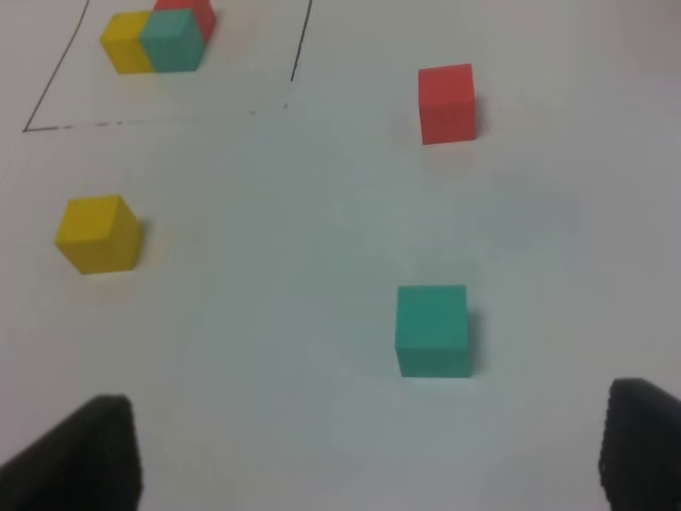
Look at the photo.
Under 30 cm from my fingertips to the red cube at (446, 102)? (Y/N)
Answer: N.
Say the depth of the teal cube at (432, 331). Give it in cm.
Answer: Around 36.3 cm.
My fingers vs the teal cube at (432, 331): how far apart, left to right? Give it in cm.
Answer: 5.0 cm right.
